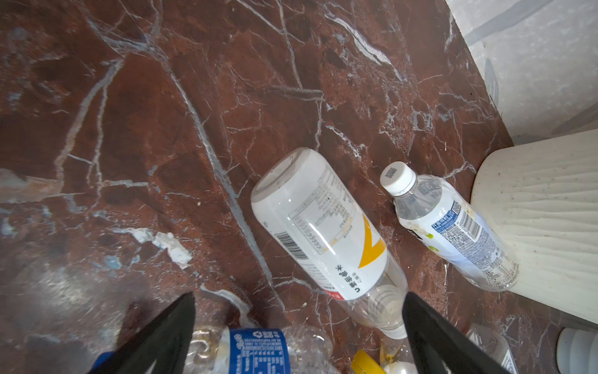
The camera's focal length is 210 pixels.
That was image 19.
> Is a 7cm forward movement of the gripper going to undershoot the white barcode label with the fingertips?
No
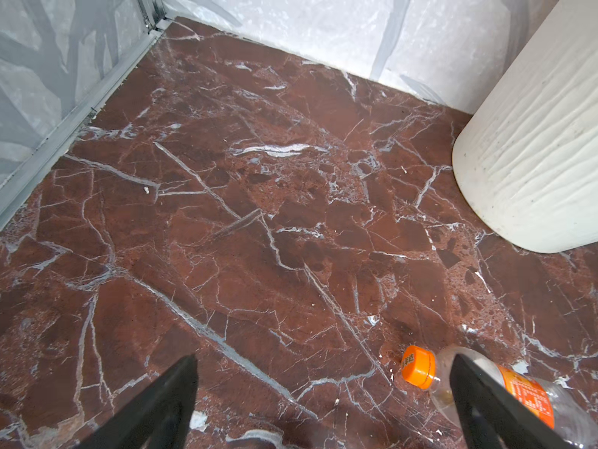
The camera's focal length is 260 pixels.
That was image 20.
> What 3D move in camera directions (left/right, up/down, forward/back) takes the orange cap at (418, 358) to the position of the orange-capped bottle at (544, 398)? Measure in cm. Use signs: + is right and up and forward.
10.3, -2.7, -1.0
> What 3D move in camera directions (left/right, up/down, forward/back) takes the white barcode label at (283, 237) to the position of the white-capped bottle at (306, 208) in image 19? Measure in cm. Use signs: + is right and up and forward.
1.5, 1.9, -1.1
